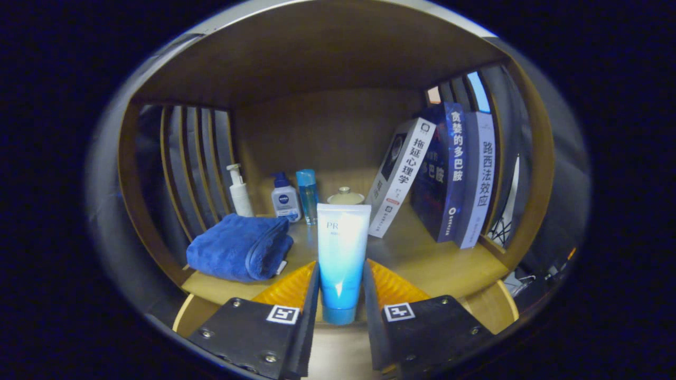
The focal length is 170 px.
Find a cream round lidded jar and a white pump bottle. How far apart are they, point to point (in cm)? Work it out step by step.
Cream round lidded jar: at (346, 198), depth ≈ 36.6 cm
White pump bottle: at (238, 193), depth ≈ 34.1 cm
Offset across the image ≈ 24.1 cm
Depth offset = 36.6 − 34.1 = 2.5 cm
Total distance = √(offset across the image² + depth offset²) = √(24.1² + 2.5²) = 24.2 cm
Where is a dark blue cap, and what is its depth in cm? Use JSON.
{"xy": [281, 181], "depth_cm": 37.2}
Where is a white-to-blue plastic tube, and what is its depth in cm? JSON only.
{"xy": [343, 253], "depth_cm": 12.4}
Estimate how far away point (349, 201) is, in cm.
35.6
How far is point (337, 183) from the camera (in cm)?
44.7
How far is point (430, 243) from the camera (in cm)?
27.4
